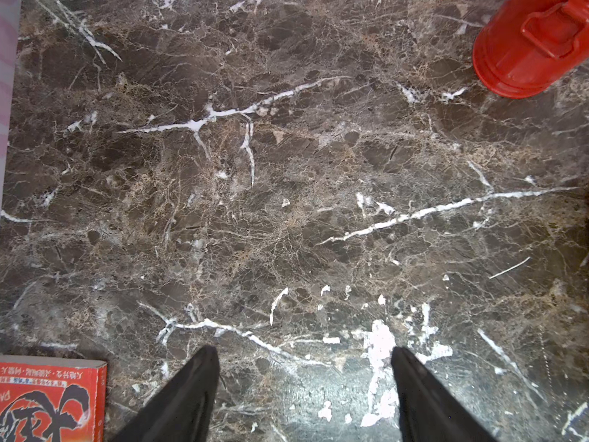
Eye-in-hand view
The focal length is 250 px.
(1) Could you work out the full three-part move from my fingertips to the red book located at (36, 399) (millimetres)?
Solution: 294 left; 201 down; 97 forward
